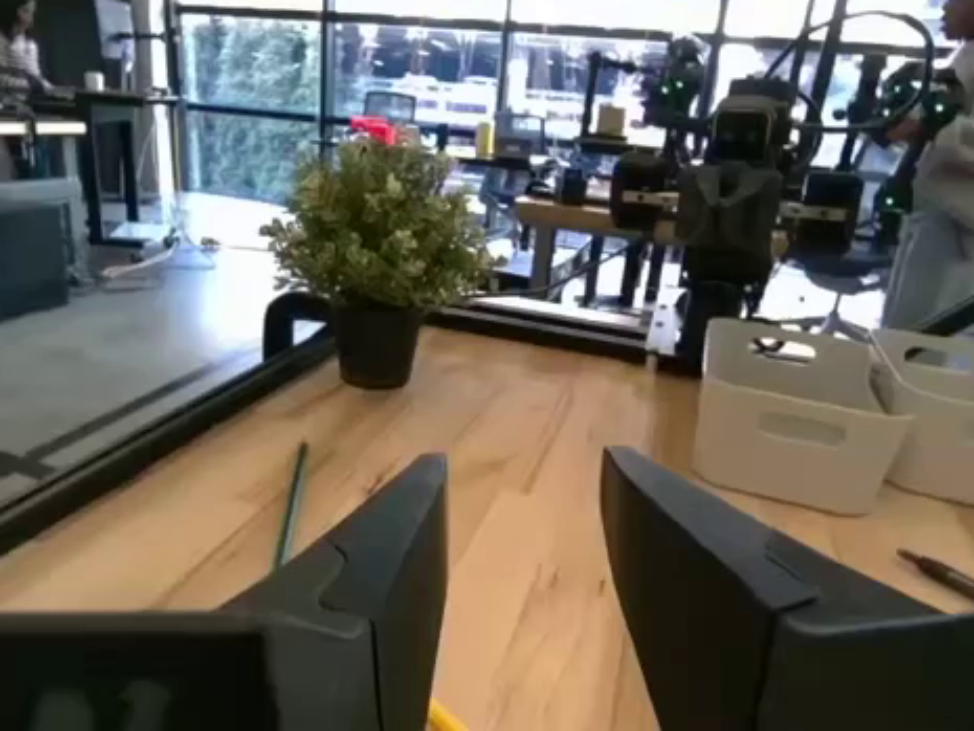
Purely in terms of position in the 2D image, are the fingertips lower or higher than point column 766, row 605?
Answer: Higher
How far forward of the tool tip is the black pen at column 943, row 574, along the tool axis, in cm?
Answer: ~25.2 centimetres
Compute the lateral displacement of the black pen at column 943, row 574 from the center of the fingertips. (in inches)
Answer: Right: 11.4 inches
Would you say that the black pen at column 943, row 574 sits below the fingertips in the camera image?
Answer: Yes
